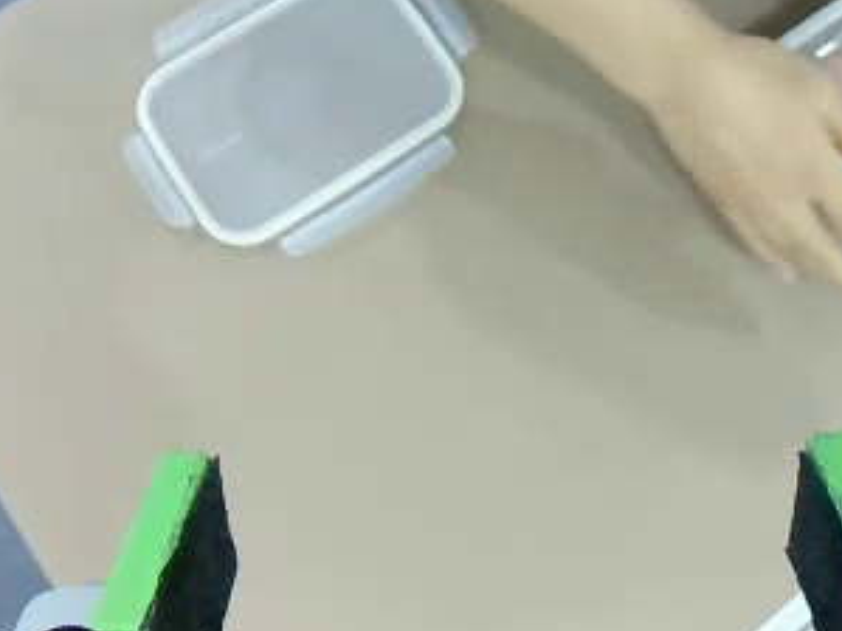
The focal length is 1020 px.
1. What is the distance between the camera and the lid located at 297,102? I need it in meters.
0.621 meters
